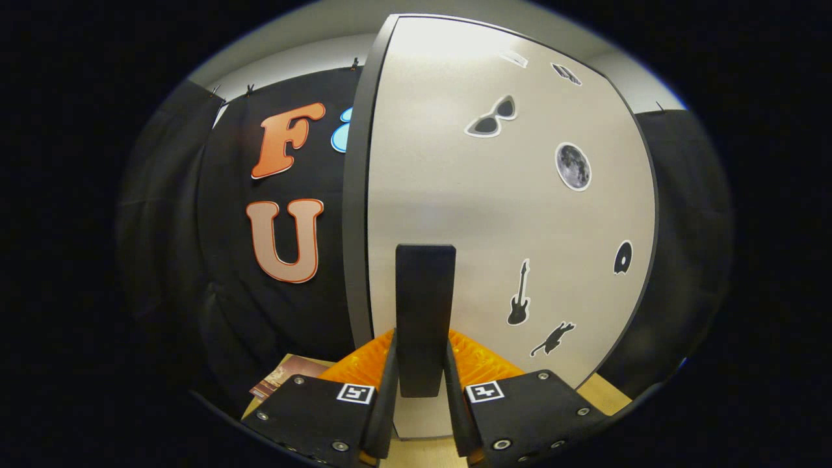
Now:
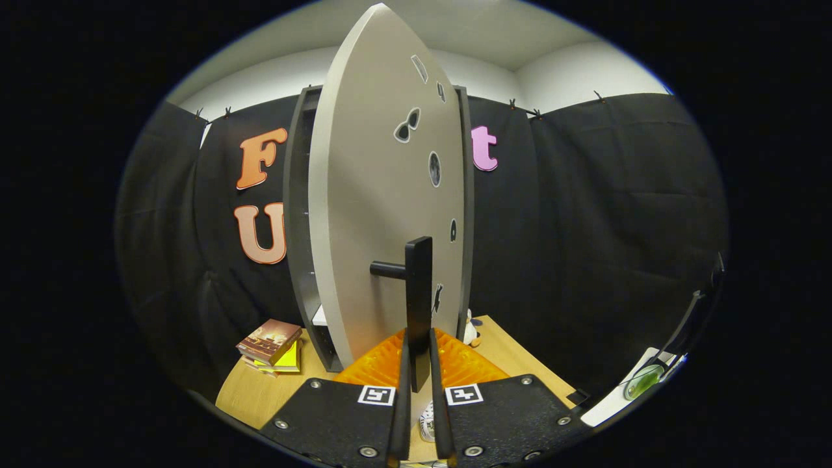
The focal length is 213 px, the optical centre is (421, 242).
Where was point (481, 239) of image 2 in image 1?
hidden
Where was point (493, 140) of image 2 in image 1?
hidden
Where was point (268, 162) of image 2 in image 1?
[296, 144]
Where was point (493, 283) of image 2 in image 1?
hidden
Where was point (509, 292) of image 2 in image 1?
hidden
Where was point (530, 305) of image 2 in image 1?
hidden
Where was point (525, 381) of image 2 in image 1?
on the gripper
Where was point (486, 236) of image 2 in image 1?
hidden
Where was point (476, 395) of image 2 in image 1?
on the gripper
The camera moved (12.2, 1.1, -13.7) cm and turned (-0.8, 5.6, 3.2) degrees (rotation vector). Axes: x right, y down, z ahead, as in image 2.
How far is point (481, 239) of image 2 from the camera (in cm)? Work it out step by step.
In image 1: hidden, so can't triangulate
Depth by eye ~ 97.3 cm
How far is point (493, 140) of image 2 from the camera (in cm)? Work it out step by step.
In image 1: hidden, so can't triangulate
Depth by eye ~ 92.7 cm
